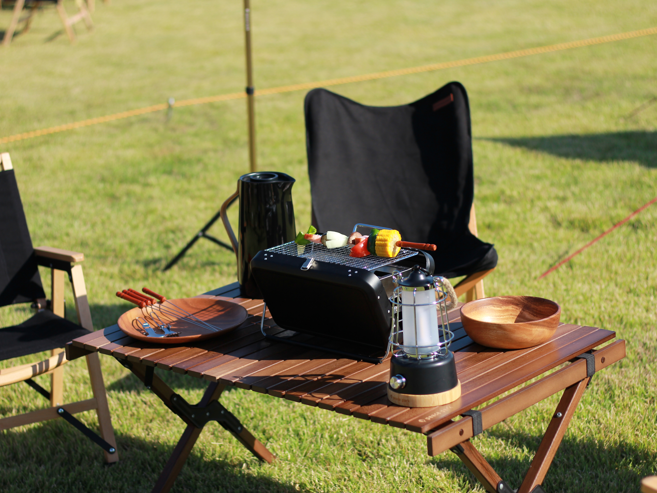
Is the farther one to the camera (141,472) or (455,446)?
(141,472)

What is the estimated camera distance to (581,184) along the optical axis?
567 cm

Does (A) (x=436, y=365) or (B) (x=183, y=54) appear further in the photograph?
(B) (x=183, y=54)

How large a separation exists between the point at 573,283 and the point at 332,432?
1.87 meters

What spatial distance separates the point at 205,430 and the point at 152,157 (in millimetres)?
4823

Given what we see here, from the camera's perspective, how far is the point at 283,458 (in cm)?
258

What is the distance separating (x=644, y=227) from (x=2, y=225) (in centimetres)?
386

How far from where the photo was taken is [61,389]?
9.58 ft

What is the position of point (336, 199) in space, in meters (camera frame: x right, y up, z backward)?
(0.04, 0.22, -3.29)

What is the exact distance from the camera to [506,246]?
4548 millimetres

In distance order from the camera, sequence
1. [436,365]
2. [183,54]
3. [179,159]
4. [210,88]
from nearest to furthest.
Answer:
[436,365], [179,159], [210,88], [183,54]

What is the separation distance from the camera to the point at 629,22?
12476 millimetres

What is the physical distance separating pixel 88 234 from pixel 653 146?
5077 mm

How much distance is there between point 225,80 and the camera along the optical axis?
10.7 m

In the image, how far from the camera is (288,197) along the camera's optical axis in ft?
7.78

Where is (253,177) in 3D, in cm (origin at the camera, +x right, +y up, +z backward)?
(-25, 23, -238)

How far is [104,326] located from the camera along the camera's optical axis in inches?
144

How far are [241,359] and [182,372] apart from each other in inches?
6.2

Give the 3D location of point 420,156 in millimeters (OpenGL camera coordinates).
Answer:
(446, 436, -3443)

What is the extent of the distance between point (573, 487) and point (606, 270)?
2.02m

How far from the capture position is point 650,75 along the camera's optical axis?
9424 mm

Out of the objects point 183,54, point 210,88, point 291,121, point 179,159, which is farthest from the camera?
point 183,54

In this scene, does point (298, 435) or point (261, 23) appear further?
point (261, 23)
